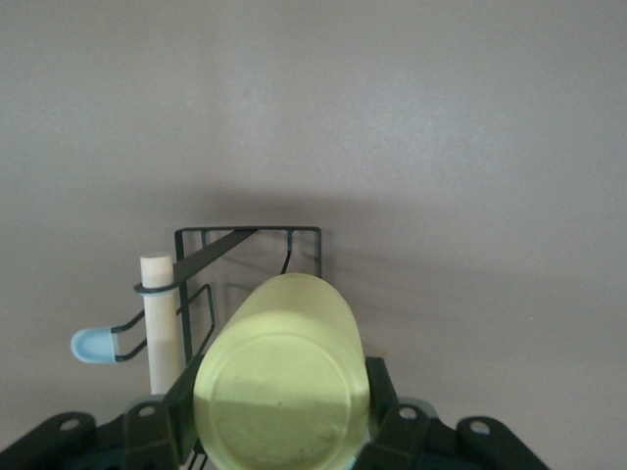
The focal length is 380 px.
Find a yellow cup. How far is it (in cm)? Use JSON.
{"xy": [281, 396], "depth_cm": 12.5}
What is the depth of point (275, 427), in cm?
12.4
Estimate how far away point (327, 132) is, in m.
0.323
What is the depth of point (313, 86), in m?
0.317
